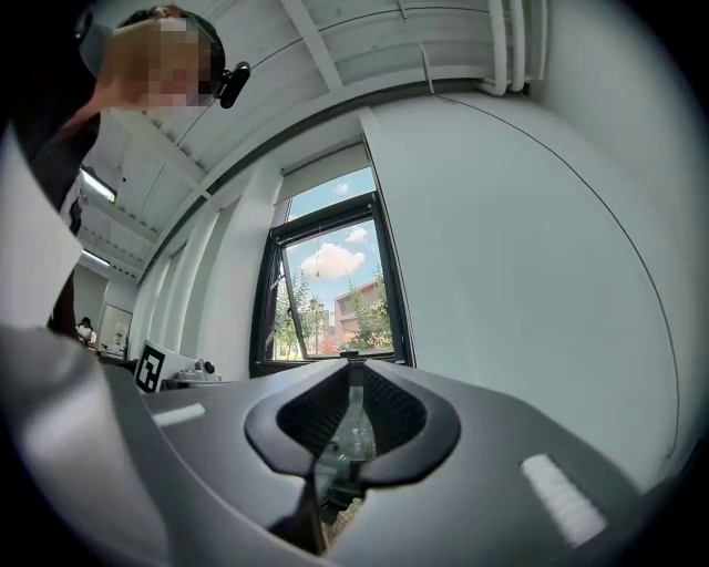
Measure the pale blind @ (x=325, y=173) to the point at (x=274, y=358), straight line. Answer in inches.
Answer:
approx. 46.2 inches
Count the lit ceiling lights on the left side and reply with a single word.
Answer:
Two
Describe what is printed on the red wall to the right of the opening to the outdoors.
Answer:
That wall is white and has nothing printed on it.
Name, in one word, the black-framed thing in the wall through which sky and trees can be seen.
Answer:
Window
